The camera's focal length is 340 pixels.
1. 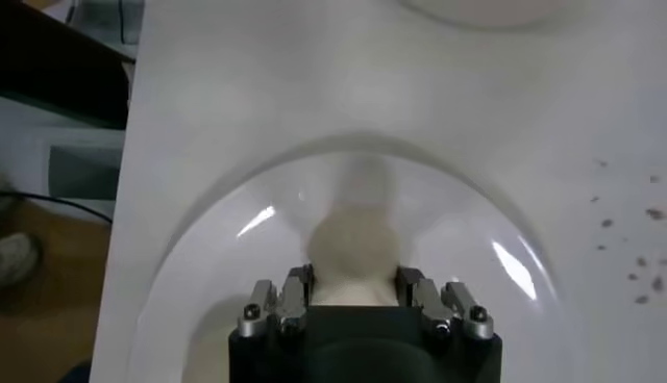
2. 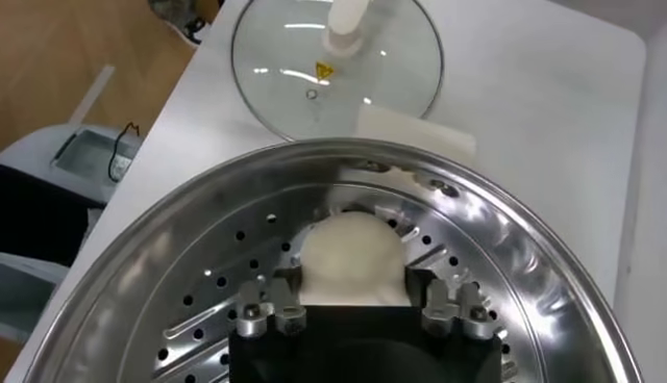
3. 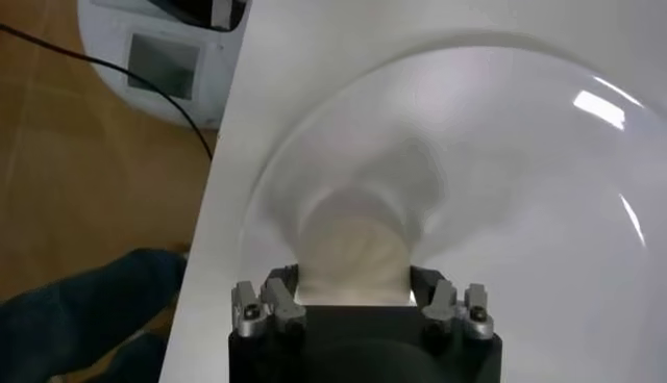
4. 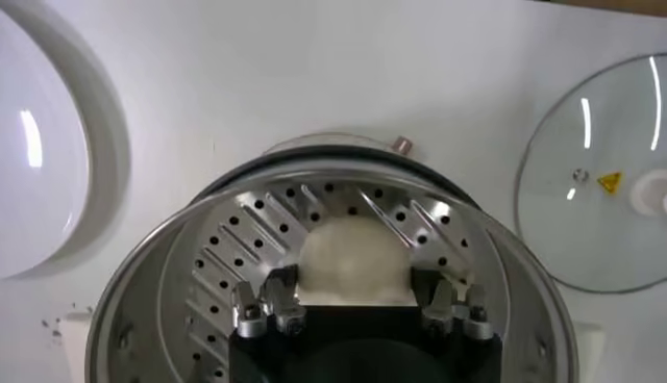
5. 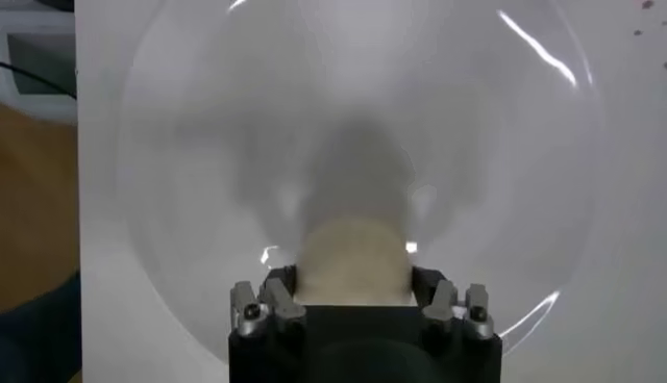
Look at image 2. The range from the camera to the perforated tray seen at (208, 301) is 23.3 centimetres.
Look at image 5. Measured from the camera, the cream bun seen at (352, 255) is 21.9 centimetres away.
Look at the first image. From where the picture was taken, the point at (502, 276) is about 26.3 centimetres away.
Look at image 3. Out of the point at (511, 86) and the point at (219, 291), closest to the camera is the point at (511, 86).
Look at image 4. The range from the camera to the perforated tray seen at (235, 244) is 26.0 centimetres.
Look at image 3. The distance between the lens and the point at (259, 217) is 23.2 centimetres.
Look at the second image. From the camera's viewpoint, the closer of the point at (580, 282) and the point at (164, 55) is the point at (580, 282).
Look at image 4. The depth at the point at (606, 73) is 37.2 centimetres.
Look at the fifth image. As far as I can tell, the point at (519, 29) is 22.8 centimetres from the camera.
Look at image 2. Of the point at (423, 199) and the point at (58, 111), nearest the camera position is the point at (423, 199).
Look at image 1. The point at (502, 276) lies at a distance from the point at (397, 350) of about 16.8 centimetres.
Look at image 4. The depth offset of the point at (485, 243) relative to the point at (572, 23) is -10.5 centimetres.
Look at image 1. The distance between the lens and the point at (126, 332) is 26.7 centimetres.
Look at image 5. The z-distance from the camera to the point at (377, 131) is 24.1 centimetres.
